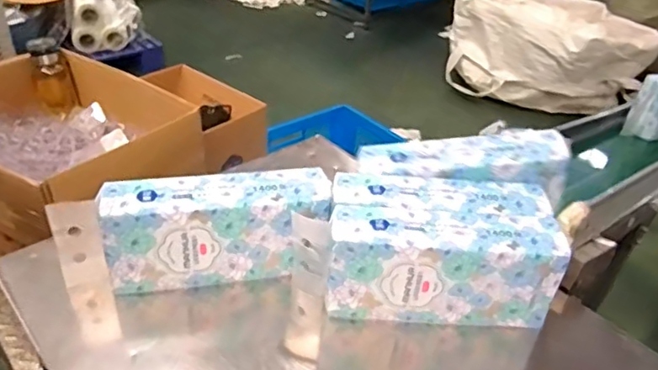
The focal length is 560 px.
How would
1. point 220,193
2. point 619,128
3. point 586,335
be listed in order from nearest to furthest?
point 220,193, point 586,335, point 619,128

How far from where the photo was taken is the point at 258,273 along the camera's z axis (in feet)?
3.042

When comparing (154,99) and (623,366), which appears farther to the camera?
(154,99)

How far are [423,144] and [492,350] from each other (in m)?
0.360

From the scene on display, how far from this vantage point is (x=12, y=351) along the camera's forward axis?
118.8 centimetres

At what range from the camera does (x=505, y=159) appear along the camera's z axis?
0.933 m

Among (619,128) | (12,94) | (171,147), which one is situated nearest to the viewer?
(171,147)

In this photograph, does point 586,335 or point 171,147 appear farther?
point 171,147

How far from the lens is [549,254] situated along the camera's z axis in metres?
0.798

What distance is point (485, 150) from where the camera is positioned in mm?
955

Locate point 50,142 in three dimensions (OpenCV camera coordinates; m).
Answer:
(-0.657, -0.100, 1.325)

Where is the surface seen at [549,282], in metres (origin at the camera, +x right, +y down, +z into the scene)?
(0.325, 0.143, 0.827)

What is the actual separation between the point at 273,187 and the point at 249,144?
62.1cm

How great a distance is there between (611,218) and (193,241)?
0.783 meters

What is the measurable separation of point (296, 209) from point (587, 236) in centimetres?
53.1

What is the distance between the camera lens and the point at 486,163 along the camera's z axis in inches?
36.68

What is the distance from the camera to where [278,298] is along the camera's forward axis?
96.6cm

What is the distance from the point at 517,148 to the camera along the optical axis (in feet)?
3.104

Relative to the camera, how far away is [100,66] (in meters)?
1.442

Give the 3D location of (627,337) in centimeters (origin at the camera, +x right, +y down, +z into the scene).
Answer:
(48.4, 24.8, 91.3)

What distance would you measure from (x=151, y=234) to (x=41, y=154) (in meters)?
0.635

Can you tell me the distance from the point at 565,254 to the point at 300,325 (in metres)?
0.445

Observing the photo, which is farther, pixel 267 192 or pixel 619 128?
pixel 619 128
